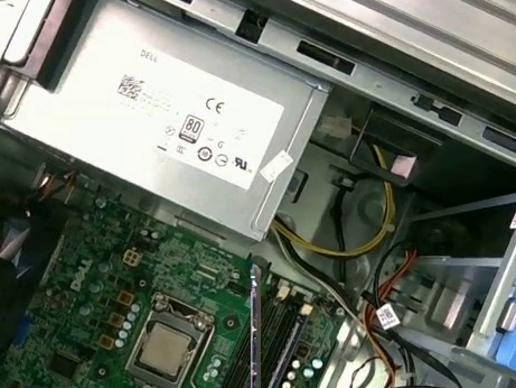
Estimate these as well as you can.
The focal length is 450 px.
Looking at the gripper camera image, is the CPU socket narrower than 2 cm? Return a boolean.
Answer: False
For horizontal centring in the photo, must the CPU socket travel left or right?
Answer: Right
